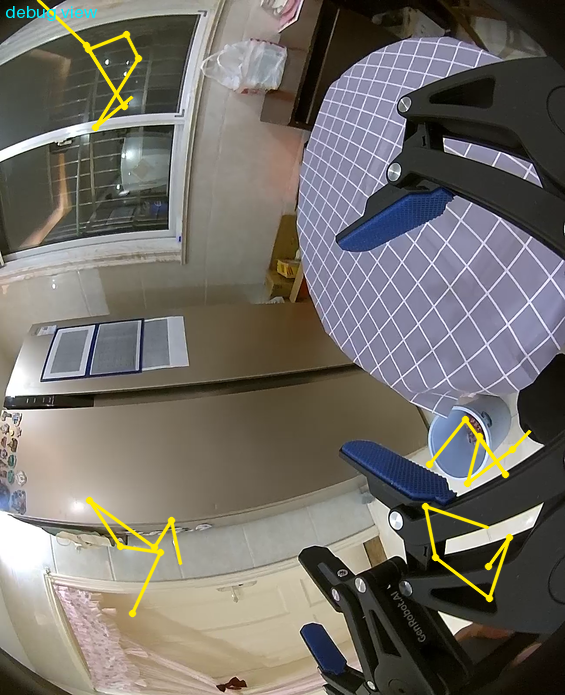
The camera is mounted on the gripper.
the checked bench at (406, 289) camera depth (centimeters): 30.2
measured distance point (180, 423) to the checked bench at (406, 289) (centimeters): 75.3
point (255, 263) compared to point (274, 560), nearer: point (274, 560)
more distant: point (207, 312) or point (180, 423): point (207, 312)
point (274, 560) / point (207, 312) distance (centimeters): 135.1
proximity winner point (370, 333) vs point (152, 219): point (370, 333)
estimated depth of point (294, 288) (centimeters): 145.4
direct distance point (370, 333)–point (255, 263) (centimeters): 127.0
